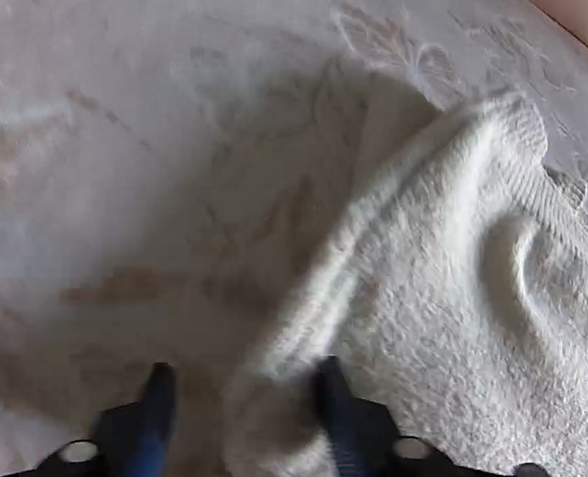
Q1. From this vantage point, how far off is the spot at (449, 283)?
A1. ~0.158 metres

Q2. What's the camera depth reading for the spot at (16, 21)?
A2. ~0.162 metres

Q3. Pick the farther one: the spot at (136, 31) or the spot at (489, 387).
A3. The spot at (136, 31)

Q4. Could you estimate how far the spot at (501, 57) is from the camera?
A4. ~0.388 metres

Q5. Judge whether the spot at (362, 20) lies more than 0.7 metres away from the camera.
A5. No

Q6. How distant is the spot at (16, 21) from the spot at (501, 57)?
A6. ~0.436 metres

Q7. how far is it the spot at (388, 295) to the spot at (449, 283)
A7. ~0.031 metres

